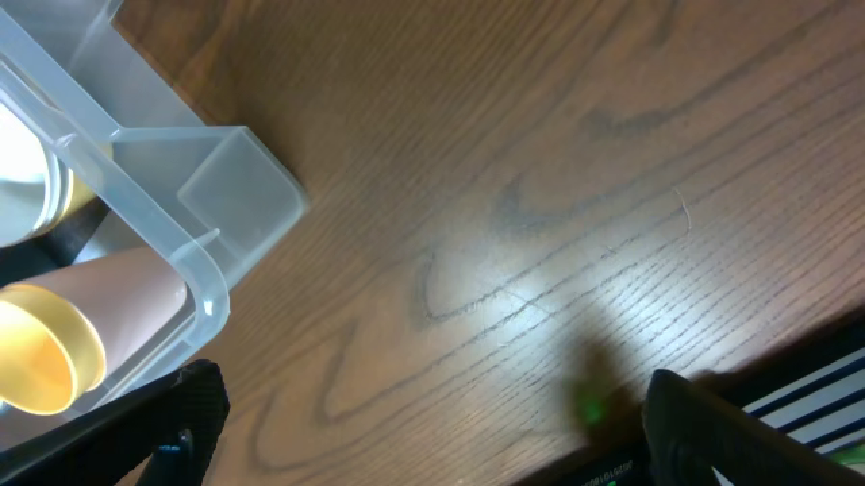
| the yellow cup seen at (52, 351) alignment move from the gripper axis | Left by 19.7 cm / down by 7.6 cm |
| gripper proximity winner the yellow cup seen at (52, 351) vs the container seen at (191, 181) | The yellow cup |
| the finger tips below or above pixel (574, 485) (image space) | Above |
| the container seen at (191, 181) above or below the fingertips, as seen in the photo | Above |
